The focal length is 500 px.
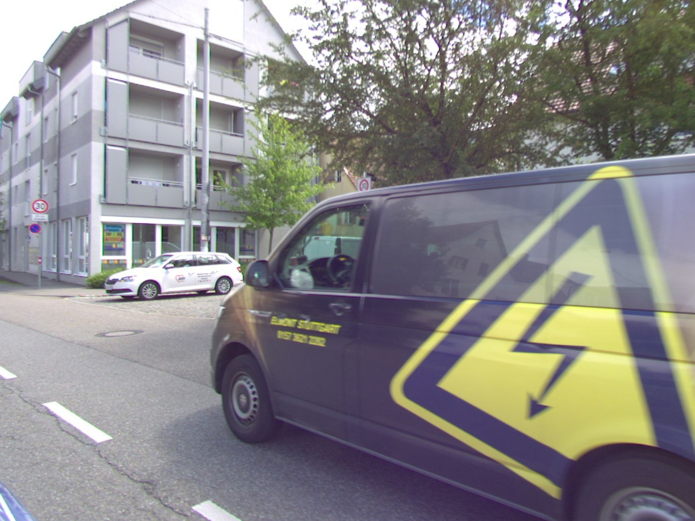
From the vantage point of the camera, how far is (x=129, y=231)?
23611 mm

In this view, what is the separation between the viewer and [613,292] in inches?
78.4

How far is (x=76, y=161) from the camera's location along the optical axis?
81.0ft

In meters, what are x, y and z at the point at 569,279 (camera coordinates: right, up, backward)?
(0.99, -0.08, -2.14)

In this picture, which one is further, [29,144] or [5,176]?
[5,176]

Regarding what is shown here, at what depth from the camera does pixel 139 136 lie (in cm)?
2351

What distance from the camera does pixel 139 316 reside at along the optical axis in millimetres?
12524

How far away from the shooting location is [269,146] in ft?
81.8

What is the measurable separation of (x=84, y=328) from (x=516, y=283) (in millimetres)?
10369

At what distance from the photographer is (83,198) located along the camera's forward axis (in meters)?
23.4

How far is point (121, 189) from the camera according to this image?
908 inches

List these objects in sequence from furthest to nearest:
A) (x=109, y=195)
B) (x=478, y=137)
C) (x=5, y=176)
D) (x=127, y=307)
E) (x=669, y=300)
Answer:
(x=5, y=176) → (x=109, y=195) → (x=127, y=307) → (x=478, y=137) → (x=669, y=300)

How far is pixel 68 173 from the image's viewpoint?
83.8 ft

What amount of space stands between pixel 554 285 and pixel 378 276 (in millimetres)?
1271

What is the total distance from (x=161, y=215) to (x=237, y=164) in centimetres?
472

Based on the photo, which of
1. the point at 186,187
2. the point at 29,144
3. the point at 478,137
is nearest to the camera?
the point at 478,137

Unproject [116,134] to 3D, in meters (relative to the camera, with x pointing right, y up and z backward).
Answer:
(-10.10, 5.44, -22.92)

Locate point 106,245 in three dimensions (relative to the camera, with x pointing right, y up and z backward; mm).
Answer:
(-10587, 651, -23180)

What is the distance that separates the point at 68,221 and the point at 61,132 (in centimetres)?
483

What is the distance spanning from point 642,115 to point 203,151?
1850 cm

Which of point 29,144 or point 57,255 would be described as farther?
point 29,144

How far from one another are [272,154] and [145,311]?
12.9 m

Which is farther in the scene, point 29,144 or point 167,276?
point 29,144
